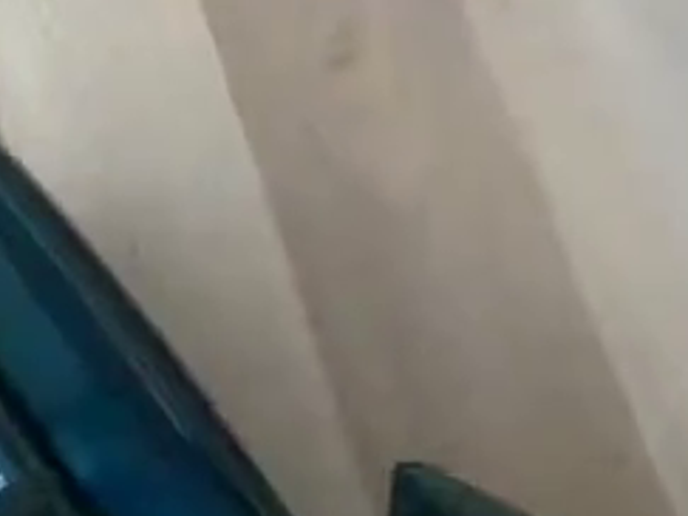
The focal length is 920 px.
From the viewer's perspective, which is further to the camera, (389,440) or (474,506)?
(389,440)

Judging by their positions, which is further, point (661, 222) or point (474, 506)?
point (661, 222)

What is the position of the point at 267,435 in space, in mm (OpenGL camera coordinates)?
(-13, -31, -160)

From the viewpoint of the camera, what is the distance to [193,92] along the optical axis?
0.173 m

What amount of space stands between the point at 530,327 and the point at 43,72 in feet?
0.340

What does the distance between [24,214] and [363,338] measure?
6.2cm

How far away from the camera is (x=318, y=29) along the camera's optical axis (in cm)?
17.1

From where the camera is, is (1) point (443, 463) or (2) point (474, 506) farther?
(1) point (443, 463)

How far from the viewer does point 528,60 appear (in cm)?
16.3

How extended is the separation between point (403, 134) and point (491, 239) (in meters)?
0.023

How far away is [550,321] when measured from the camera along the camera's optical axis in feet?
0.511

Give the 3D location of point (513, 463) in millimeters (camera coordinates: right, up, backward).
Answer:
(26, -33, -153)

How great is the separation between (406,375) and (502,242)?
2.7 cm

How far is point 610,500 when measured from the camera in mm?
150

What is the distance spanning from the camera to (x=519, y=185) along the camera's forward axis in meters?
0.160

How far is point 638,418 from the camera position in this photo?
0.151 metres

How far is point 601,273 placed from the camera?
0.156m

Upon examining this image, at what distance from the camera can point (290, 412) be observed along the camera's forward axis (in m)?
0.160

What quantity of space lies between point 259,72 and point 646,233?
0.070 metres

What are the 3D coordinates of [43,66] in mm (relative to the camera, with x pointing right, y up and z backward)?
(-60, 38, -180)
